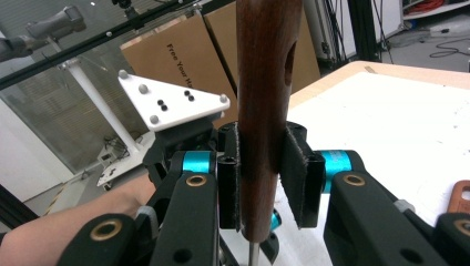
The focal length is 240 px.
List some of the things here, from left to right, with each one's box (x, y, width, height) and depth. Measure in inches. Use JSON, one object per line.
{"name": "white triangular marker plate", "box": [119, 74, 112, 58], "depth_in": 6.7}
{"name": "cardboard box", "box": [122, 14, 115, 113], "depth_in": 72.4}
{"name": "cardboard box", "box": [204, 2, 116, 91], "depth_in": 71.9}

